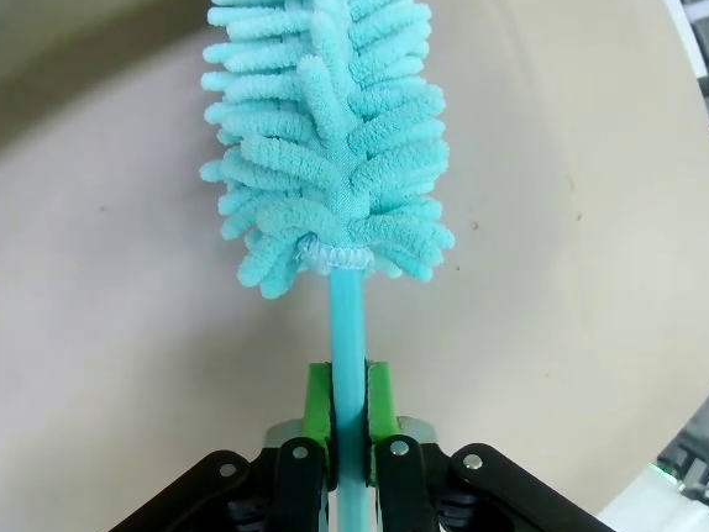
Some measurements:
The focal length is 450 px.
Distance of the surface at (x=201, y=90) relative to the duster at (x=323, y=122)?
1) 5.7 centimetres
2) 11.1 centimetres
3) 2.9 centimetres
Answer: 2) 11.1 centimetres
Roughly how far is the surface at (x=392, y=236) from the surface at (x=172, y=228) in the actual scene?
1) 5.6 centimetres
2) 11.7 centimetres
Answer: 2) 11.7 centimetres
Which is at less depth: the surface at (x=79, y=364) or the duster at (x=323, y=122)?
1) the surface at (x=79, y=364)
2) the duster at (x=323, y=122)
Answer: 2) the duster at (x=323, y=122)
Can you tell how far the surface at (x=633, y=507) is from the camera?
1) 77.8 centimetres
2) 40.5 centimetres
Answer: 2) 40.5 centimetres
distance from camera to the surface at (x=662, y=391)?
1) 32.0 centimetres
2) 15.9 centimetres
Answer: 1) 32.0 centimetres
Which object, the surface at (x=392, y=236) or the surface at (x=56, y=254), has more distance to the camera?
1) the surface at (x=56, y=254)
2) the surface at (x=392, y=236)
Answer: 1) the surface at (x=56, y=254)
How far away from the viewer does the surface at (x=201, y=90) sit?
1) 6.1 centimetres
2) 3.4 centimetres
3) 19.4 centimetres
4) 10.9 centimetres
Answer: 3) 19.4 centimetres
